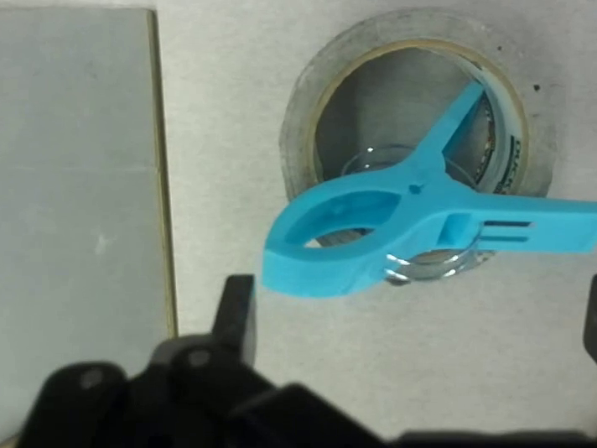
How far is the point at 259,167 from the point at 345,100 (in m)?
0.048

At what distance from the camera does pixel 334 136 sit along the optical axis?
267 millimetres

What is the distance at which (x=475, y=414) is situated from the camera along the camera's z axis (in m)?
0.304

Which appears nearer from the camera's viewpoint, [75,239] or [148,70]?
[148,70]

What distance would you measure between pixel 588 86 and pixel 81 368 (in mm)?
234

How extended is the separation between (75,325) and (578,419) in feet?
0.815

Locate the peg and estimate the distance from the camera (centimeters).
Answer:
(439,196), 21.2 centimeters

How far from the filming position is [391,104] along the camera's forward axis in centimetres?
26.3

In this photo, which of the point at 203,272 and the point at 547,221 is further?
the point at 203,272

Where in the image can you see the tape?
[297,122]

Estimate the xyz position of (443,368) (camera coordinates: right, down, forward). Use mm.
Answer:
(70, 70, 297)

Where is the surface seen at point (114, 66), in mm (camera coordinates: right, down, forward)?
(-78, -67, 261)

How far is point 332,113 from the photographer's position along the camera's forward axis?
26.4 cm

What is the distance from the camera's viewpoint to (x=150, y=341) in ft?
0.978

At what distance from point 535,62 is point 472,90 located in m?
0.035

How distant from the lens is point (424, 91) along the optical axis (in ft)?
0.857

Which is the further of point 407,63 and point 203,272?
point 203,272

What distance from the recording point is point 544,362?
294 millimetres

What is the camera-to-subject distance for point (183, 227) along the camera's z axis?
0.283m
